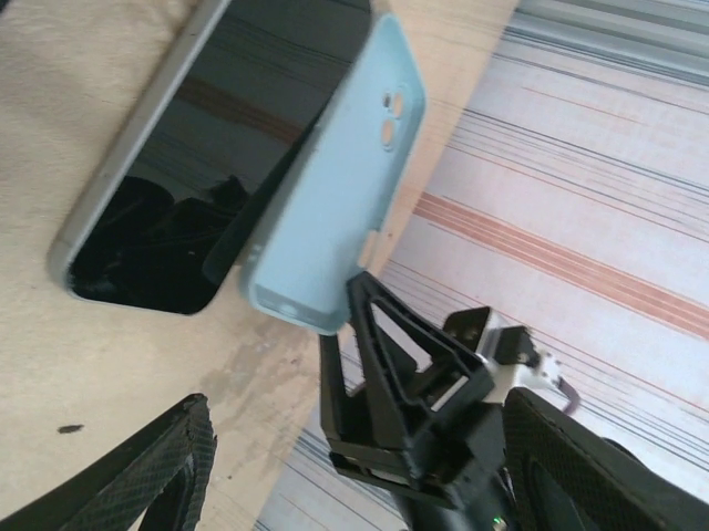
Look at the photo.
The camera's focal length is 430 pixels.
Q: whether the spot at pixel (64, 472) is farther from the viewer than the spot at pixel (534, 350)
A: No B: Yes
A: A: No
Q: Between the spot at pixel (86, 388) and the spot at pixel (495, 347), which is nearer the lens?
A: the spot at pixel (495, 347) B: the spot at pixel (86, 388)
A: B: the spot at pixel (86, 388)
Q: In this picture, how far from the camera is the spot at pixel (149, 231)?
A: 132mm B: 635mm C: 290mm D: 1389mm
A: A: 132mm
Q: What distance separates the spot at pixel (62, 413) from the camera?
A: 453mm B: 142mm C: 254mm D: 808mm
A: B: 142mm
Q: Estimate the real-world distance between the spot at pixel (598, 141) and the spot at pixel (62, 413).
A: 497mm B: 894mm
A: A: 497mm
Q: What is the Euclidean distance between the spot at pixel (495, 347) and the spot at pixel (86, 388)?
A: 213mm B: 145mm
A: A: 213mm
Q: Estimate the true distance between the spot at pixel (149, 231) and the spot at pixel (534, 350).
A: 222mm B: 108mm C: 938mm D: 456mm
A: A: 222mm
